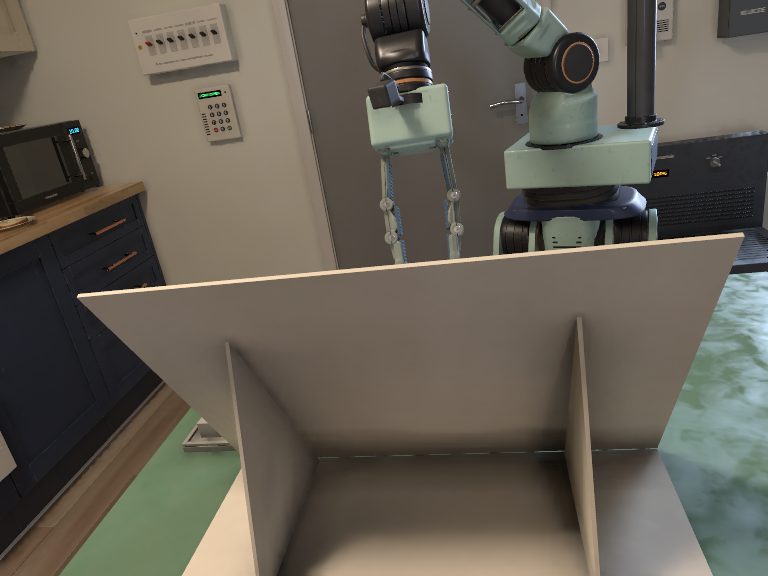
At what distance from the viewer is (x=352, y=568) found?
47.5 cm

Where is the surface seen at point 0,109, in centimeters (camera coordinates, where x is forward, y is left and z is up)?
(249.2, 165.1, 76.9)

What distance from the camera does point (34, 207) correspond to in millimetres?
2124

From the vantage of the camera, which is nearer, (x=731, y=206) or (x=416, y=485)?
(x=416, y=485)

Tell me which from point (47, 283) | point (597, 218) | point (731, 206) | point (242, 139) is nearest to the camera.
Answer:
point (597, 218)

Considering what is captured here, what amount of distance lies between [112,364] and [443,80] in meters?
1.692

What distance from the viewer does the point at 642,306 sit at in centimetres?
37.4

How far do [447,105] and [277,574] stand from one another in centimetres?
50.5

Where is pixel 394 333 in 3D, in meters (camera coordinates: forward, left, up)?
(0.415, -0.008, -0.033)

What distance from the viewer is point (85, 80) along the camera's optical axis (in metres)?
2.386

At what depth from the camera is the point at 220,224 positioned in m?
2.549

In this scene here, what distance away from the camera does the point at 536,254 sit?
1.116 feet

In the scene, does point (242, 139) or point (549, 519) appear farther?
point (242, 139)

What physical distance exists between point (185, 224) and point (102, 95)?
61.4 centimetres

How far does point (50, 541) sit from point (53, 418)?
15.32 inches

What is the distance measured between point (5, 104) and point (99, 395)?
134.5 cm

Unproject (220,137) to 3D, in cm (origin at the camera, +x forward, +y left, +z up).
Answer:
(236.4, 66.8, 61.5)

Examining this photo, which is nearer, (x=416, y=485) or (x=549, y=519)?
(x=549, y=519)

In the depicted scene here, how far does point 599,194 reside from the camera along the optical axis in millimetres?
1186

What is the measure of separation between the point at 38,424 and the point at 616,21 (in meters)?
2.389

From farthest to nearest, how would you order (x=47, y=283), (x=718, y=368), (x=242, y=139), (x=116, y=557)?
(x=242, y=139) > (x=47, y=283) > (x=718, y=368) > (x=116, y=557)

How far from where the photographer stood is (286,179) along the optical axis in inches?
95.41

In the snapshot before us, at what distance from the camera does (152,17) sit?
85.88 inches
